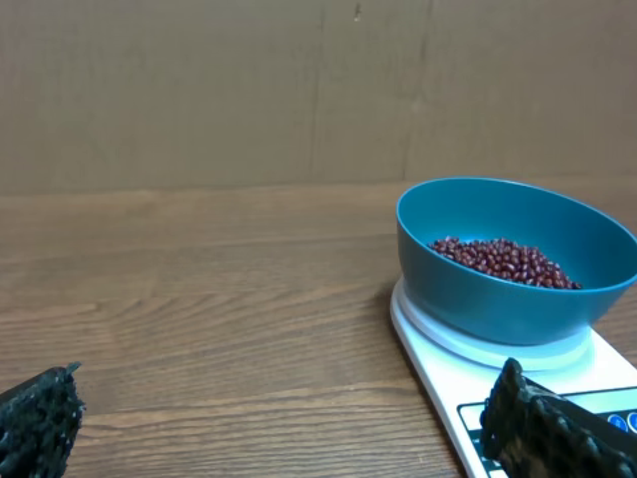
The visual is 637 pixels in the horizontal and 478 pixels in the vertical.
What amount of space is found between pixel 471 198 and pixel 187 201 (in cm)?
34.4

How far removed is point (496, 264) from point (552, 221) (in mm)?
65

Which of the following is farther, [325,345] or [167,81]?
[167,81]

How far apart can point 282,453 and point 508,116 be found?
587 millimetres

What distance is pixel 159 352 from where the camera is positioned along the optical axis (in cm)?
32.2

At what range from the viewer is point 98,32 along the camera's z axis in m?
0.482

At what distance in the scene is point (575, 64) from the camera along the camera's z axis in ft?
2.097

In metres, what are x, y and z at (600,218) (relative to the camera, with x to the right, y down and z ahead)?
(0.216, -0.016, 0.344)

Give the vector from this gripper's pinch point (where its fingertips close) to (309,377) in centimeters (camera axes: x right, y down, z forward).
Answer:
(0.0, 6.7, 21.8)

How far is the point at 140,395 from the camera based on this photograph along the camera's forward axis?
0.287 m

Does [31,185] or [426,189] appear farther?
[31,185]

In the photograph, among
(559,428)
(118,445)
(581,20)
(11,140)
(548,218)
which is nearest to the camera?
(559,428)

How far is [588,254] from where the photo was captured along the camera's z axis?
0.347m

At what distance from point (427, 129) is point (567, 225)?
12.21 inches

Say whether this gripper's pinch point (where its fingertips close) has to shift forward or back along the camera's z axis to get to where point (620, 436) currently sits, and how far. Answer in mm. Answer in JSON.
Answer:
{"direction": "back", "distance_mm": 26}

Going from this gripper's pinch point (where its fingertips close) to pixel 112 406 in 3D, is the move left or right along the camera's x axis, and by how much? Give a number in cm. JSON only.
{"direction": "left", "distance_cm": 13.0}

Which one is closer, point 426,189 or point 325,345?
point 325,345

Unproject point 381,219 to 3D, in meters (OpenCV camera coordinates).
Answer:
(0.077, -0.024, 0.542)

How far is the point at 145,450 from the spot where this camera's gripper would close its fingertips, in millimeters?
208

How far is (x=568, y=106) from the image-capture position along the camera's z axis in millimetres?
670

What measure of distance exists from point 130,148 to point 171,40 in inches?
5.73

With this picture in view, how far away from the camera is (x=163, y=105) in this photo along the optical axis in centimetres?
53.6

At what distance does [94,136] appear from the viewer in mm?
533

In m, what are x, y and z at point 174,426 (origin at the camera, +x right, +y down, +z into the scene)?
(-0.092, 0.120, 0.268)

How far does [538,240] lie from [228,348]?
0.278 metres

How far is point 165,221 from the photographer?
0.501 m

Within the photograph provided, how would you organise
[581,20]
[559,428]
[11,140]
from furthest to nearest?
[581,20] > [11,140] > [559,428]
